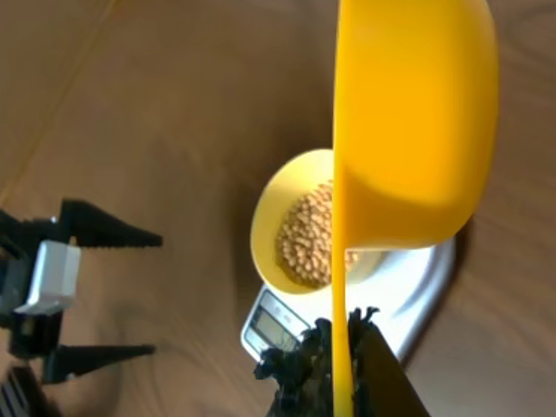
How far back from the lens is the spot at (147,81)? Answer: That's 0.789m.
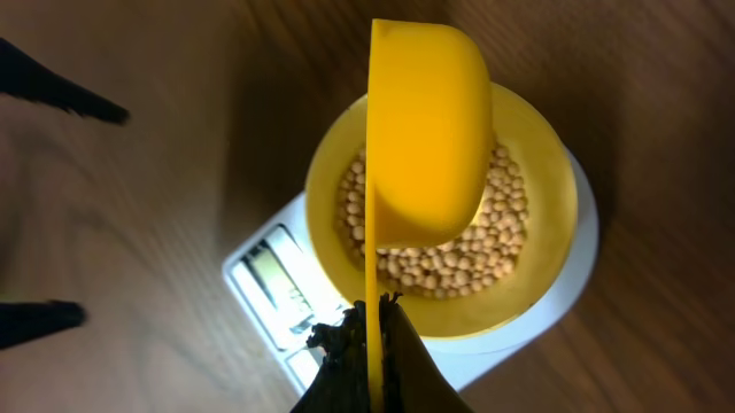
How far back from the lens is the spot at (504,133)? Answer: That's 0.182m.
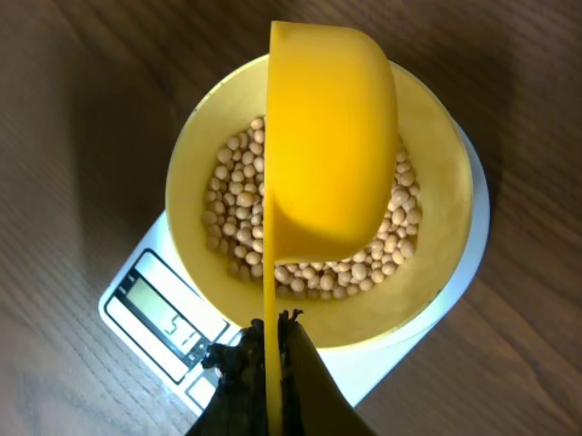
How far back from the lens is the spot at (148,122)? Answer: That's 0.245m.
